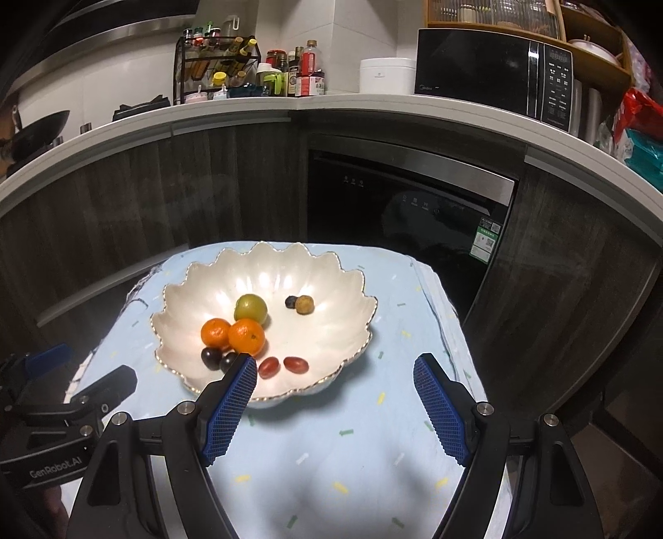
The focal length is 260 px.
Estimate the camera's range to the green fruit located at [251, 307]. Report lengths in centimeters. 31.2 centimeters
Can you see whether the white cooker located at [385, 75] or the spot at [446, 404] is farther from the camera? the white cooker located at [385, 75]
State how much farther from the camera the built-in dishwasher located at [410, 203] is than the small brown fruit located at [304, 304]. Report lengths in centimeters. 16.5 centimeters
What's the range from the camera to the white scalloped bowl located at [331, 286] (centimeters)? 37.4 centimeters
In this picture, how far from the camera is the spot at [144, 295] (centimeters)? 36.9 centimeters
Report the depth value at the spot at [218, 185]. Report lengths in centimeters. 60.7 centimeters
What is the depth value of the spot at [374, 119] (centimeters)? 48.5 centimeters
Distance of the spot at [158, 173] from the lens (centimeters)? 46.9 centimeters
